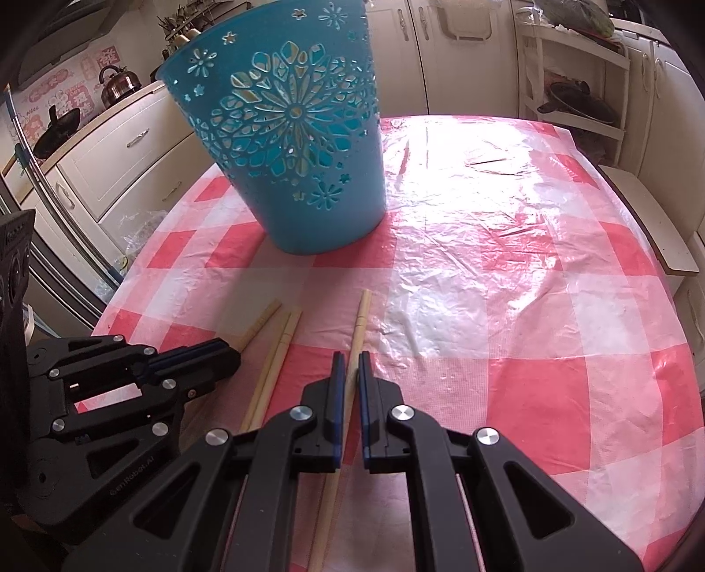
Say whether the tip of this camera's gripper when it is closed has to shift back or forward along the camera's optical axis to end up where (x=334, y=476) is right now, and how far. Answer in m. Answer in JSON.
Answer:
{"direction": "back", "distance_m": 0.030}

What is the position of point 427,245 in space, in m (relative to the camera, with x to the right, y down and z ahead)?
(0.048, -0.031, 0.168)

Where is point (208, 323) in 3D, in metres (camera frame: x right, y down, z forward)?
(-0.102, 0.020, 0.172)

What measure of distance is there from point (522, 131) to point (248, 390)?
37.8 cm

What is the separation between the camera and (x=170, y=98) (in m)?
0.82

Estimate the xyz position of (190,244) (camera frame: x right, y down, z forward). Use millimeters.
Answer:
(-168, -52, 243)

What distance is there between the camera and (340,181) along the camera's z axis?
14.8 centimetres

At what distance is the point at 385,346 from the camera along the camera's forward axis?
13.3 cm

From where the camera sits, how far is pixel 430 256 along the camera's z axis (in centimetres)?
16.2

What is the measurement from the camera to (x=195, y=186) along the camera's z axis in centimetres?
32.5

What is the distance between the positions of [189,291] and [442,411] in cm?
20.7

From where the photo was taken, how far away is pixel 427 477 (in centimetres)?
5.2

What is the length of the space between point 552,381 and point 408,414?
78 millimetres

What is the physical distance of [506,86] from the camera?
2.110ft

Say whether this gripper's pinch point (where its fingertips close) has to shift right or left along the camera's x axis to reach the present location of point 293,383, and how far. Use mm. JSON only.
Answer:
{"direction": "left", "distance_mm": 32}

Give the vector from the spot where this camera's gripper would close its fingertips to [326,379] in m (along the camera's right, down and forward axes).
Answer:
(-0.011, -0.003, -0.028)

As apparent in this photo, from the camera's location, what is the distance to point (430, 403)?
0.11 metres

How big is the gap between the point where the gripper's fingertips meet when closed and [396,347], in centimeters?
2.3

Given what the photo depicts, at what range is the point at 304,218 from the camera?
159mm

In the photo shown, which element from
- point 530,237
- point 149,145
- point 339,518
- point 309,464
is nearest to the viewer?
point 309,464

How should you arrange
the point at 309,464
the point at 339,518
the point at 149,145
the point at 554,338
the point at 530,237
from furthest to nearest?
the point at 149,145
the point at 530,237
the point at 554,338
the point at 339,518
the point at 309,464

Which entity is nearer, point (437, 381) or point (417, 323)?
point (437, 381)

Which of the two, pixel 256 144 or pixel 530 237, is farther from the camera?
pixel 530 237

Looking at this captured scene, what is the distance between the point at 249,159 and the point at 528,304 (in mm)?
167

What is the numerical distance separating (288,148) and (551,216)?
0.601 ft

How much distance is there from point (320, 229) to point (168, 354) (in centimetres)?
11.8

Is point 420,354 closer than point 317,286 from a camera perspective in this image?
Yes
